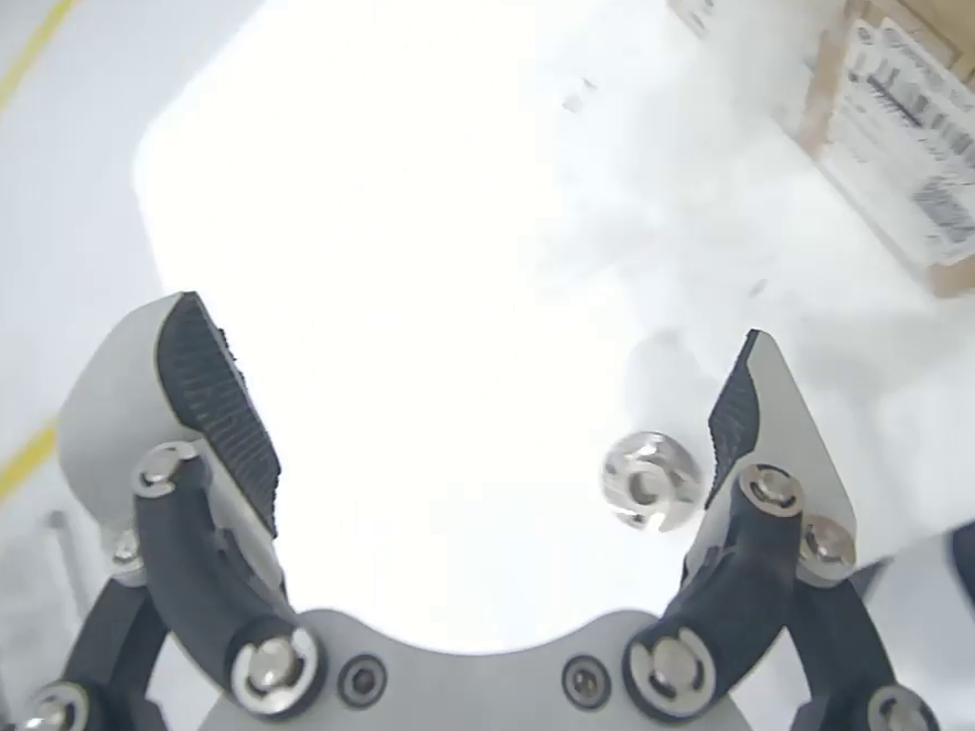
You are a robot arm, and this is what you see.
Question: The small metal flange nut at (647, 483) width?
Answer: 5.6 cm

